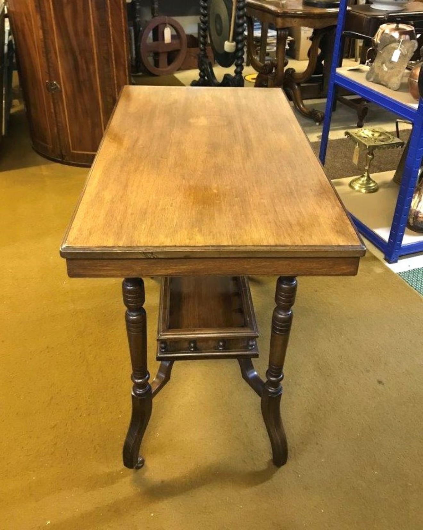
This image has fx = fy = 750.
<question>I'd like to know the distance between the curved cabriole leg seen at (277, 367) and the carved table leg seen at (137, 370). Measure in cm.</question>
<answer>32 cm</answer>
